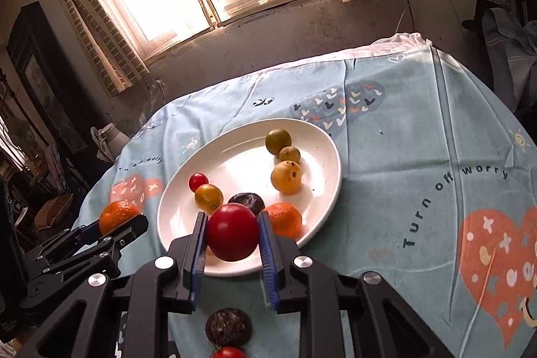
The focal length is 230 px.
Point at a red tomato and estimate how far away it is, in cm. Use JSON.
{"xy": [233, 232], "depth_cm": 10.2}
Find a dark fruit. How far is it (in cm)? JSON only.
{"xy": [228, 326], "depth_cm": 17.1}
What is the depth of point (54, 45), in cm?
110.9
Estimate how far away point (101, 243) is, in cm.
15.1
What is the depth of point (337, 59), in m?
0.485
